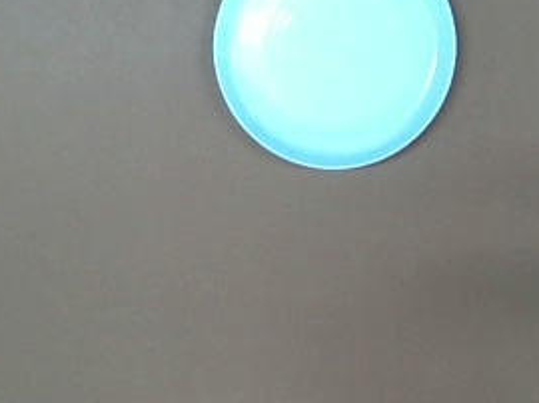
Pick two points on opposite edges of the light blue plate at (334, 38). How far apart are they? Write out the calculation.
Actual span ≈ 18.6 cm
Opposite edges: (214, 46), (456, 46)
Apparent span = 456 - 214 = 242 px
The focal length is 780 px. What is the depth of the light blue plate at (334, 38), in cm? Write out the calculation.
Distance = focal length × actual span / apparent span = 780 × 18.6 / 242 = 60.0 cm
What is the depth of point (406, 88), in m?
0.60
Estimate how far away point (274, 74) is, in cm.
60.8
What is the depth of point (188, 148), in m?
0.62
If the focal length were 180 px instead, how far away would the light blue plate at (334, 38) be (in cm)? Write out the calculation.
Distance = focal length × actual span / apparent span = 180 × 18.6 / 242 = 13.8 cm
